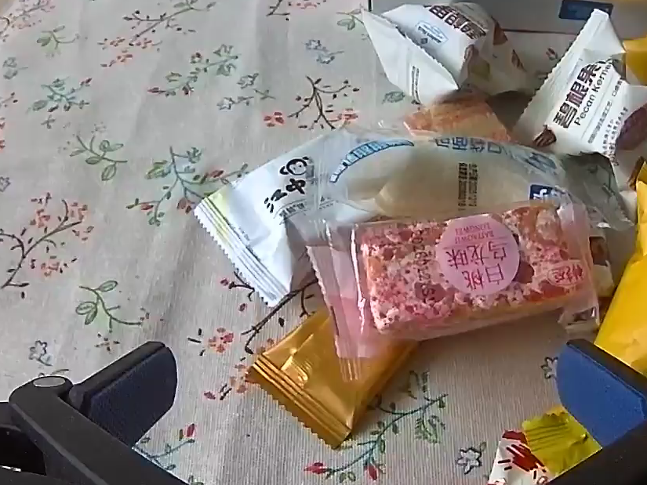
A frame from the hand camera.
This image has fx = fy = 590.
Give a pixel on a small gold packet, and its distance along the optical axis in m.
(328, 385), 0.20 m
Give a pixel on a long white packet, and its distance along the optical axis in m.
(367, 189), 0.21 m
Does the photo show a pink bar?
yes
